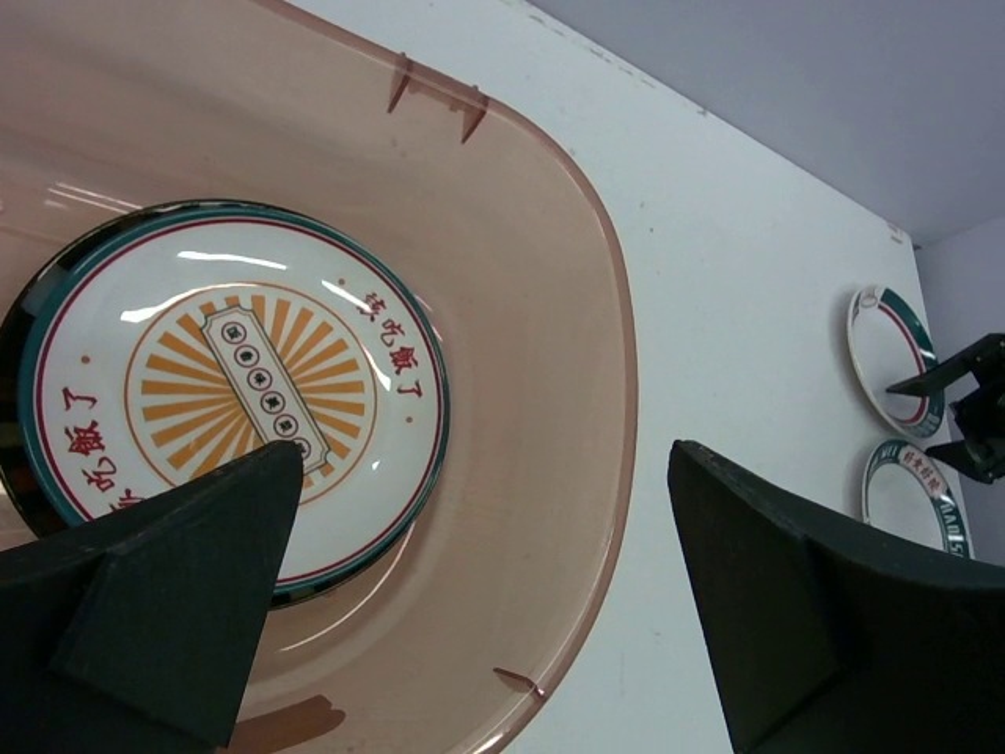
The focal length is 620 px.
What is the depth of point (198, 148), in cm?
35.7
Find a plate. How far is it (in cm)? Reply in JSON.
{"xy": [237, 379], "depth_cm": 31.5}
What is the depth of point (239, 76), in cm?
29.2
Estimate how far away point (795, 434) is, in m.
0.623
